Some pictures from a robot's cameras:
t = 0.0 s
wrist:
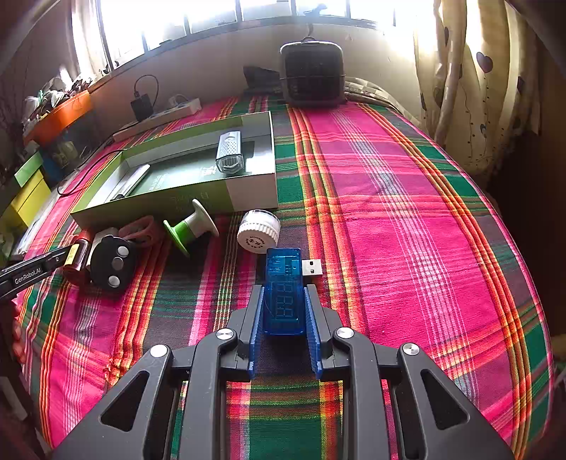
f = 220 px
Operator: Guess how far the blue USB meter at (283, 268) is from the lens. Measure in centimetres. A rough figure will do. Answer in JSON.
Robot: {"estimate_cm": 13}
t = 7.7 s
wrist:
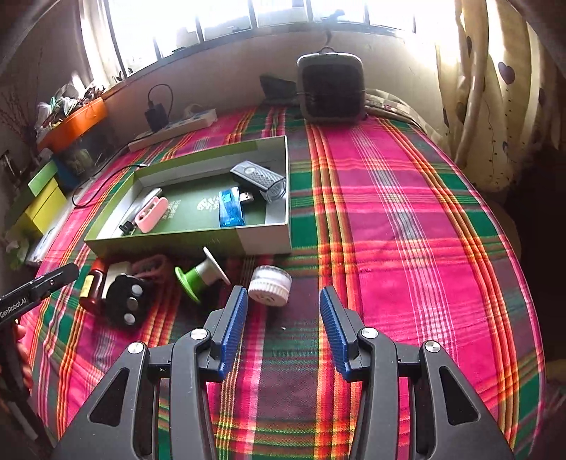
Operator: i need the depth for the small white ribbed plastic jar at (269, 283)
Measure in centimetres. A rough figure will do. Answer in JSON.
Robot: {"estimate_cm": 14}
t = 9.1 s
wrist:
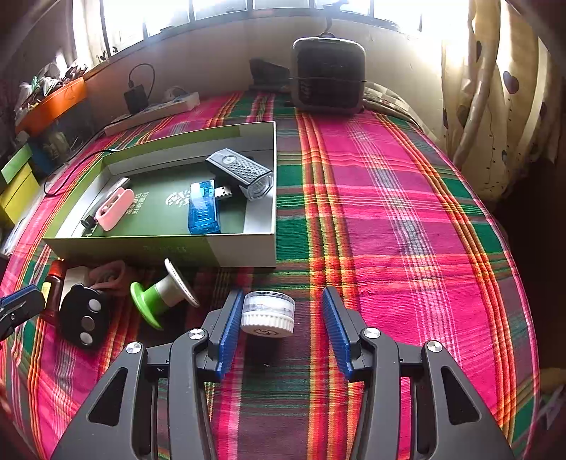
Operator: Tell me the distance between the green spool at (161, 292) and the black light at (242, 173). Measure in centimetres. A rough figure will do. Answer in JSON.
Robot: {"estimate_cm": 11}
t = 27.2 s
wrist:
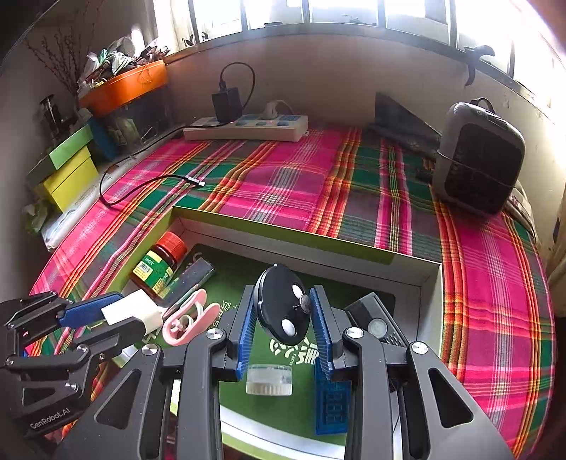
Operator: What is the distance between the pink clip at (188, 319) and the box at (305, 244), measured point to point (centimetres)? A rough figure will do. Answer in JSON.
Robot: {"estimate_cm": 10}
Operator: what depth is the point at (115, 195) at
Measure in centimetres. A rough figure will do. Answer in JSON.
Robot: {"estimate_cm": 30}
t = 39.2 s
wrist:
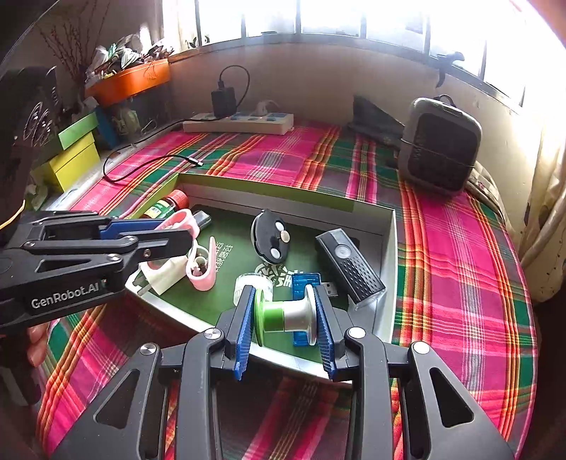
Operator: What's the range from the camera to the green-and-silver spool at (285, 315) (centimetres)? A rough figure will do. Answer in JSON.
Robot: {"estimate_cm": 11}
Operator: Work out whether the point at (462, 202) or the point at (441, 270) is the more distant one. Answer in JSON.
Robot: {"estimate": "point at (462, 202)"}
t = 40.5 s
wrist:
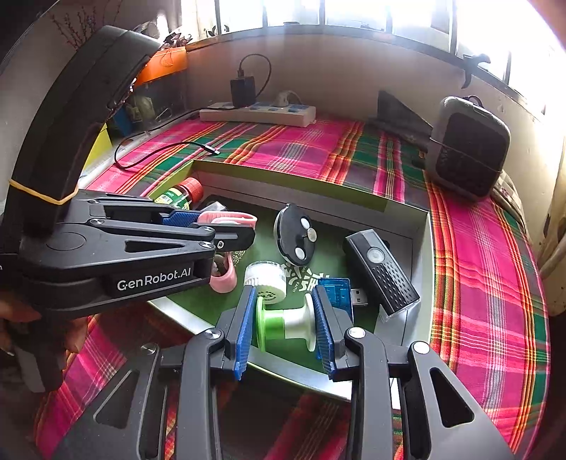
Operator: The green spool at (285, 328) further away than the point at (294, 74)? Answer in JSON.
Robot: {"estimate": false}
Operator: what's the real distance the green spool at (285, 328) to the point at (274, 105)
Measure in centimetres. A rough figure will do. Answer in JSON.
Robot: {"estimate_cm": 42}
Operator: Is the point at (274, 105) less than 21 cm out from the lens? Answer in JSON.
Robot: {"estimate": false}
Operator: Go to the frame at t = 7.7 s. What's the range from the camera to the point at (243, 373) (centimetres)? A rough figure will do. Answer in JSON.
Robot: {"estimate_cm": 12}
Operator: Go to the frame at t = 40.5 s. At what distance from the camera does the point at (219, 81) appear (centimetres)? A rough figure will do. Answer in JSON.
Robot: {"estimate_cm": 45}
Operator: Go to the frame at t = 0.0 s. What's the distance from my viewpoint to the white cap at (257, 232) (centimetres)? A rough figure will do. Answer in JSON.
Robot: {"estimate_cm": 14}
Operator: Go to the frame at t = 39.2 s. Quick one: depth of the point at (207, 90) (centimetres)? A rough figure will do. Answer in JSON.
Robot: {"estimate_cm": 47}
